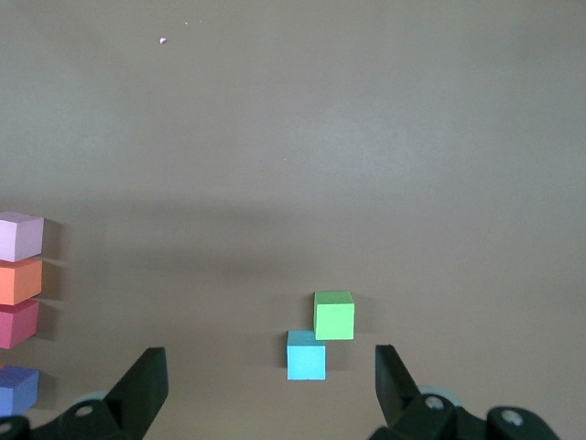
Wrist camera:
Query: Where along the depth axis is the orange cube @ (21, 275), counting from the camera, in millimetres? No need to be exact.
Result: The depth is 563 millimetres.
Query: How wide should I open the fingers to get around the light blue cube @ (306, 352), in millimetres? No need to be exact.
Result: Maybe 60 millimetres.
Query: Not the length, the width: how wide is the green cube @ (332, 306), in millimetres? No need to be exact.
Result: About 62 millimetres.
